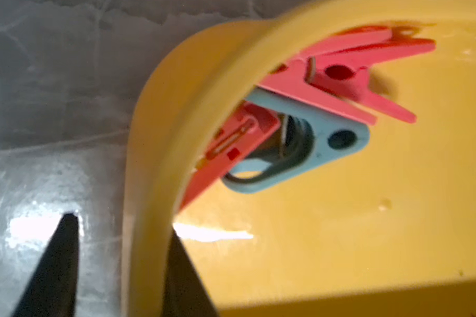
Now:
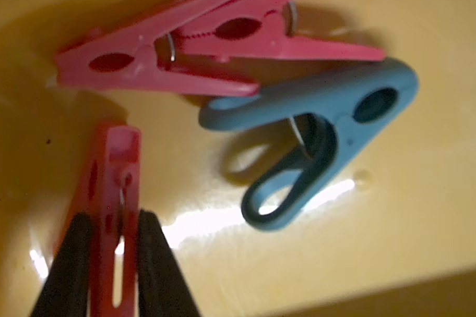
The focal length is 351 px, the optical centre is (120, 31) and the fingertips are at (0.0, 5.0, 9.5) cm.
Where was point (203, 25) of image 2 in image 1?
[322, 61]
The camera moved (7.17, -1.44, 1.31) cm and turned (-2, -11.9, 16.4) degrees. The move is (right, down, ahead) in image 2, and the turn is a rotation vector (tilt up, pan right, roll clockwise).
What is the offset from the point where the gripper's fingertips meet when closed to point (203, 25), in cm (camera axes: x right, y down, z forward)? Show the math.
Match in image 1: (322, 61)
Lens distortion: small
Corrected for the turn = (322, 61) rotated by (2, 11.9, -16.4) degrees = (432, -27)
Shift in x = 432 - 203 = 229 px
Pixels from centre = 432 - 120 = 312 px
Depth = (focal length * move right - pixels from centre * move ahead) / shift = (351 * 7.17 - 312 * 1.31) / 229 = (2516.67 - 408.72) / 229 = 2107.95 / 229 = 9.2 cm
Right of the camera = (x - centre x) * depth / focal length = (203 - 120) * 9.2 / 351 = 2.2 cm
Down from the camera = (y - centre y) * depth / focal length = (25 - 31) * 9.2 / 351 = -0.2 cm
Offset = (right, down, depth) - fingertips = (2.2, -0.2, 9.2) - (0.0, 5.0, 9.5) = (2.2, -5.2, -0.3) cm
If I closed now, would that point be between the fingertips? no
